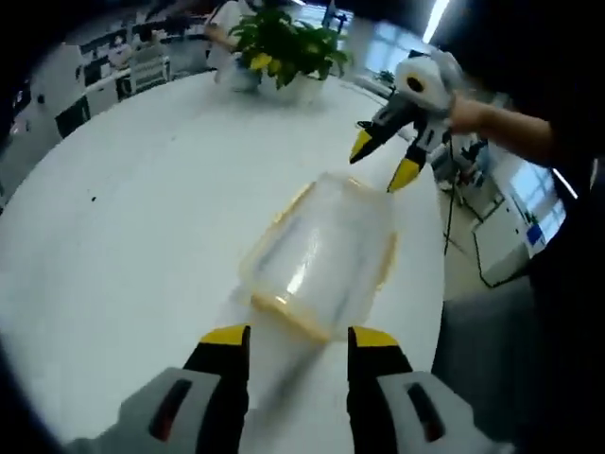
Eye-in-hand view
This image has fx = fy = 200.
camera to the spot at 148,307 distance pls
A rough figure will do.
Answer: ~16 cm
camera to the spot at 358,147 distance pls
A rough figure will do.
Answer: ~24 cm
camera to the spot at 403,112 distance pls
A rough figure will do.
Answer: ~21 cm
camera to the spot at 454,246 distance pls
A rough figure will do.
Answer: ~193 cm
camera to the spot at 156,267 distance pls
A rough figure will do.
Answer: ~18 cm
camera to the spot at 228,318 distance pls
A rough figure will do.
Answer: ~18 cm
